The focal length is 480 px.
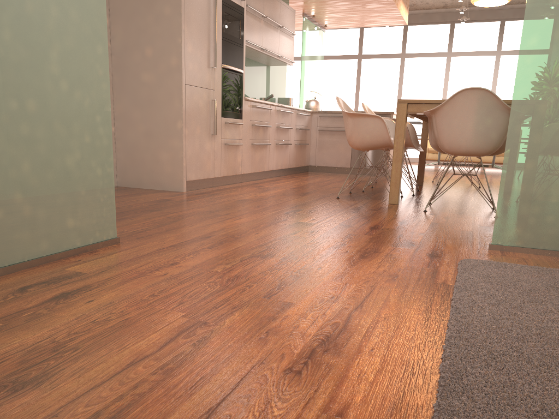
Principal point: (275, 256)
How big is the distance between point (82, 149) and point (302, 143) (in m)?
5.12

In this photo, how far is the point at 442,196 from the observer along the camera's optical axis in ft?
15.2

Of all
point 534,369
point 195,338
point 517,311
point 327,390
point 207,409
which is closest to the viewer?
point 207,409

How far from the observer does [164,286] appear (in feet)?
5.28

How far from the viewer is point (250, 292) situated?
157 centimetres

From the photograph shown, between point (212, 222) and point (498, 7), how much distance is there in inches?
412

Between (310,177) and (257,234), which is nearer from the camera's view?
(257,234)

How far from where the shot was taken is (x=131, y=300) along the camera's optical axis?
4.78ft

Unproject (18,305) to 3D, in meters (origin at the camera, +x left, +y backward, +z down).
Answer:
(0.74, -1.38, 0.14)

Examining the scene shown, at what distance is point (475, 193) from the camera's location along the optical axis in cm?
500

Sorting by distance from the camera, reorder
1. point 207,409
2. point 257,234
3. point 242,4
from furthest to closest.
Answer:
point 242,4 > point 257,234 > point 207,409

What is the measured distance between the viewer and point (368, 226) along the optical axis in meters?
2.87

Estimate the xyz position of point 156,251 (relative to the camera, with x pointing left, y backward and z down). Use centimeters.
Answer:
(51, -207, -2)

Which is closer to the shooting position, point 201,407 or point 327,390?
point 201,407

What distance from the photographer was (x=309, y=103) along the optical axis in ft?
24.1

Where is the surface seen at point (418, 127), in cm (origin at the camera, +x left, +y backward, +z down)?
(-340, -1144, -306)

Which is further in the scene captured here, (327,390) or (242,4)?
(242,4)

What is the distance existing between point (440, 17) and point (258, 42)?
22.1 ft

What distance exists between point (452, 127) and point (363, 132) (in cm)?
80

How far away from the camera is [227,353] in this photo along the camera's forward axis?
1127 mm

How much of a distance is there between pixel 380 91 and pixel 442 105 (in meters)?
8.86

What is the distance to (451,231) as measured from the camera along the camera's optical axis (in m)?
2.79

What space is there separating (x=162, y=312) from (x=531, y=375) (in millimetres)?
939
